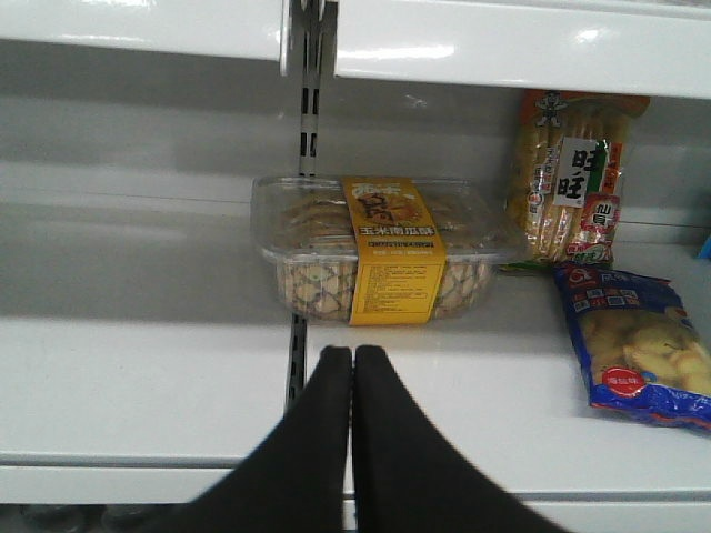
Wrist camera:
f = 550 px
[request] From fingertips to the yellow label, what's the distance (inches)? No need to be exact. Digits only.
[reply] 13
